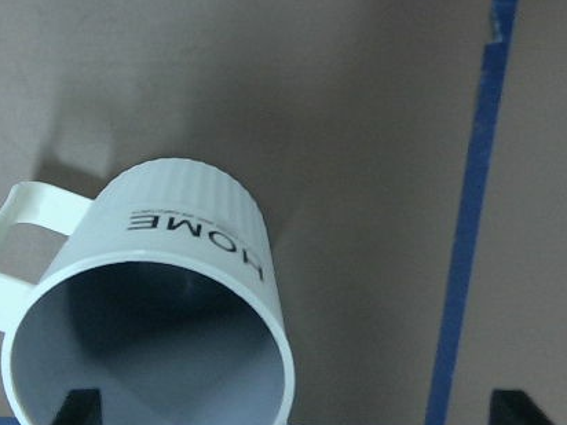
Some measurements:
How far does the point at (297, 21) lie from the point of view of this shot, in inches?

9.5in.

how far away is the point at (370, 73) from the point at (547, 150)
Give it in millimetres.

81mm.

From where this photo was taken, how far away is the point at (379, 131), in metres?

0.261m.

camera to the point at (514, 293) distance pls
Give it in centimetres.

29.4cm.

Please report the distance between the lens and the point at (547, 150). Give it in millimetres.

269mm.

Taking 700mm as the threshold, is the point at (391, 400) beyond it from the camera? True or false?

False.

